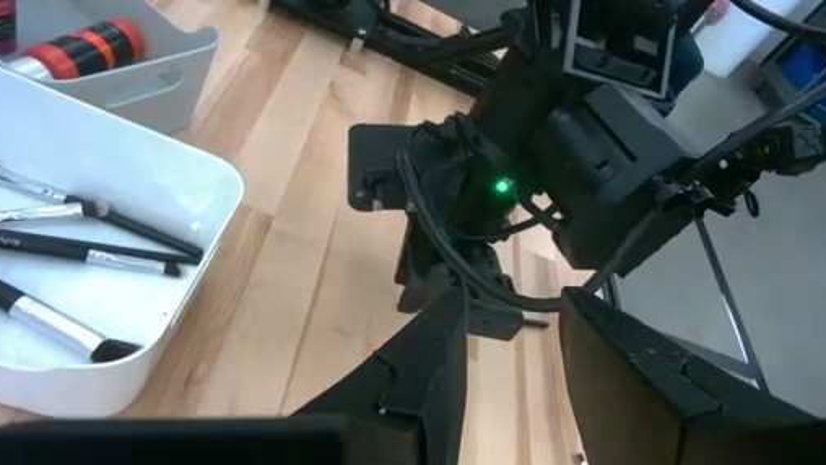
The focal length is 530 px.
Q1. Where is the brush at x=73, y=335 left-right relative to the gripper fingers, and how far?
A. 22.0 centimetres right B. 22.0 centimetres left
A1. B

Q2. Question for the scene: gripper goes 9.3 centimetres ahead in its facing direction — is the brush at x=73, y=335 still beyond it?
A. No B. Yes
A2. B

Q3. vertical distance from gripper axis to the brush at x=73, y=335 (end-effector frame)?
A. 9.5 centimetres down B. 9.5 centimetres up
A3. A

